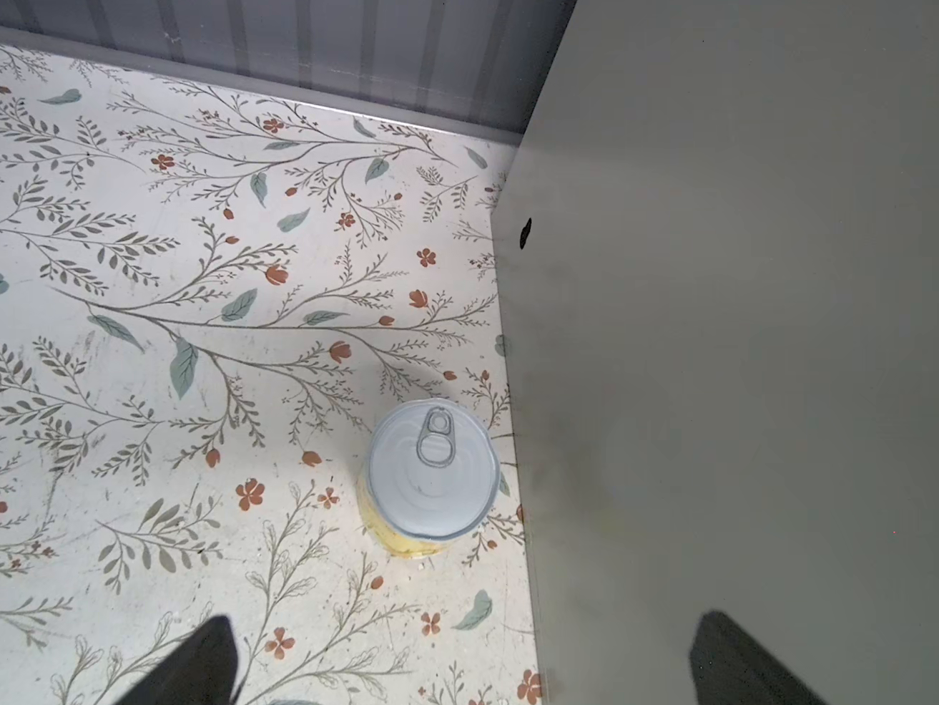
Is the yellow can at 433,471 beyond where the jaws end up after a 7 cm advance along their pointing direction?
Yes
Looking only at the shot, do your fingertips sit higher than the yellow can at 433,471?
No
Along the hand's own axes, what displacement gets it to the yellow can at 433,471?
1.5 cm left, then 7.7 cm down, then 14.9 cm forward
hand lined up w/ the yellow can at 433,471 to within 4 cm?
No
